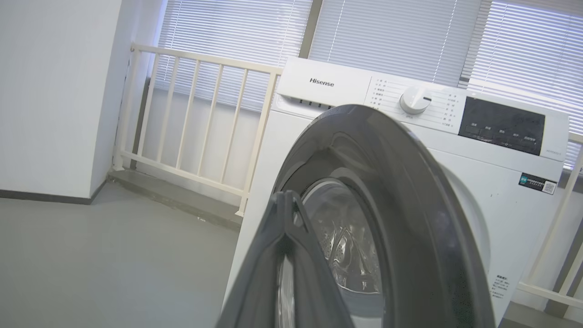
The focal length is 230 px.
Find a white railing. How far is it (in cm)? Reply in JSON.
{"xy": [249, 66], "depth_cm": 136.8}
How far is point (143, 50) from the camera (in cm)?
146.6
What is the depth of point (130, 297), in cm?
70.8
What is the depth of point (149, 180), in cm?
162.0
